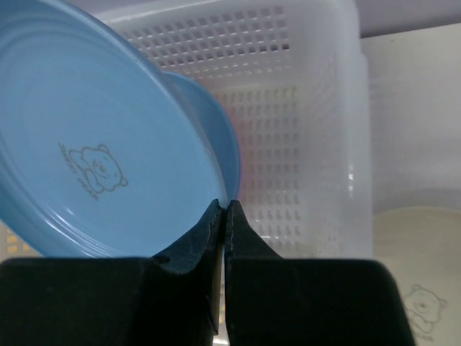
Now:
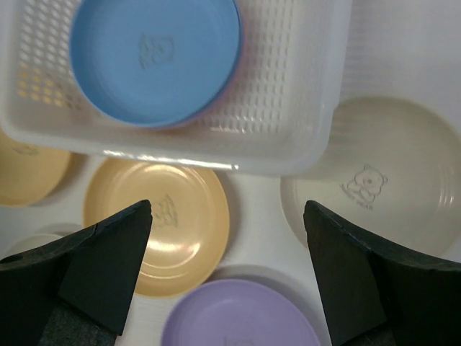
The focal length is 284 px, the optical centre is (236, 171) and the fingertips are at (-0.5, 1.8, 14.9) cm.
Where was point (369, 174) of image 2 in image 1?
[420, 296]
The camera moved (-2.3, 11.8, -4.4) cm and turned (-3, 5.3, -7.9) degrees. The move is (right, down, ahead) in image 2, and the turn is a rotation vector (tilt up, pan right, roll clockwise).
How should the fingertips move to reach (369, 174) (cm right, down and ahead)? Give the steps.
Same point in image 1: (420, 296)
Lens distortion: small
With the camera's turn undone = (420, 296) rotated by (3, -5.3, 7.9) degrees = (365, 293)
Disparity in y = 293 - 174 = 119 px
Pixels from centre = 293 - 171 = 122 px
Depth = (focal length · move down - pixels from centre · move ahead) / disparity = (284 · 11.8 - 122 · (-4.4)) / 119 = (3351.2 - (-536.8)) / 119 = 3888 / 119 = 32.7 cm
Right of the camera = (x - centre x) · depth / focal length = (369 - 236) · 32.7 / 284 = 15.3 cm
Down from the camera = (y - centre y) · depth / focal length = (174 - 171) · 32.7 / 284 = 0.3 cm
From the fingertips = (right, down, depth) - fingertips = (15.3, 0.3, 32.7) - (-0.5, 1.8, 14.9) = (15.8, -1.5, 17.8) cm
Is that point where the fingertips would close? no
